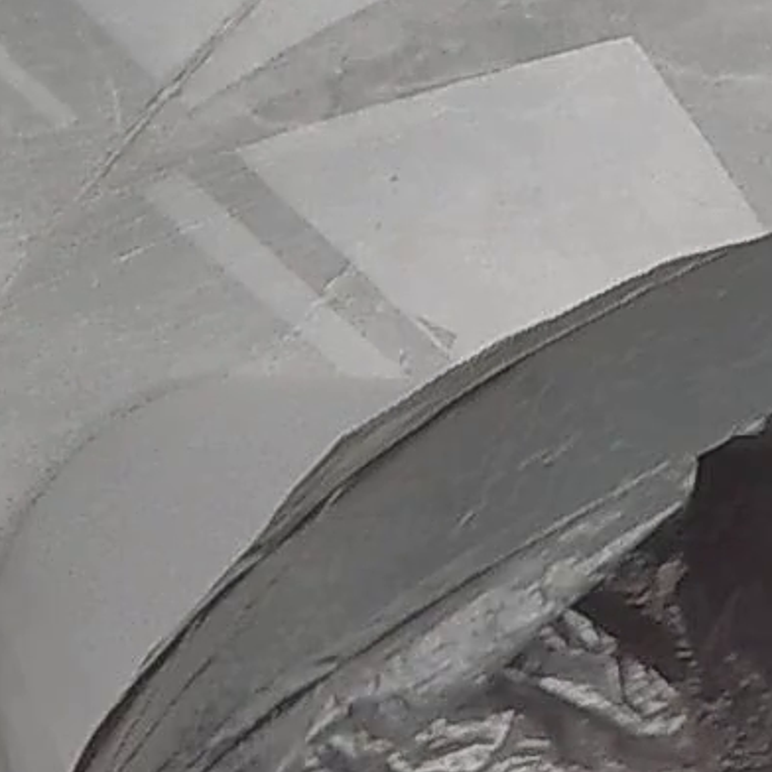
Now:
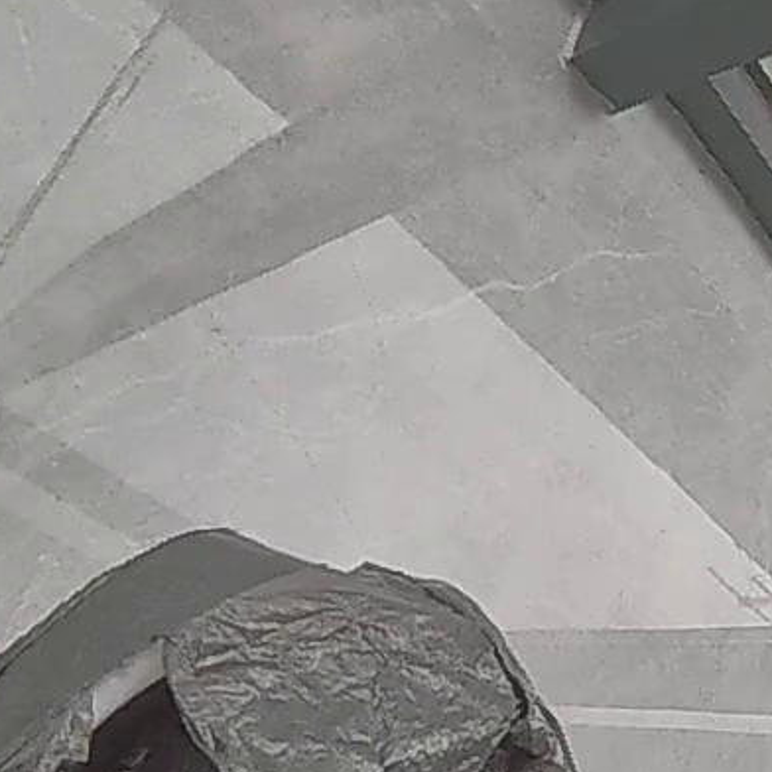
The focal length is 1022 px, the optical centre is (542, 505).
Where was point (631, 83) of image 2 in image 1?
out of view
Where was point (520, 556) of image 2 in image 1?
out of view
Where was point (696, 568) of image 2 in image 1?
out of view
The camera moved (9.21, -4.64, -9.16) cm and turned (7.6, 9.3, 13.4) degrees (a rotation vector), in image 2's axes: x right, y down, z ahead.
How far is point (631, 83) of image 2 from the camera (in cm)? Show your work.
Match in image 1: out of view, so can't triangulate
Depth by eye ≈ 78.6 cm
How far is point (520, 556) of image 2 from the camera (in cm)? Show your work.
Match in image 1: out of view, so can't triangulate
Depth by eye ≈ 69.2 cm
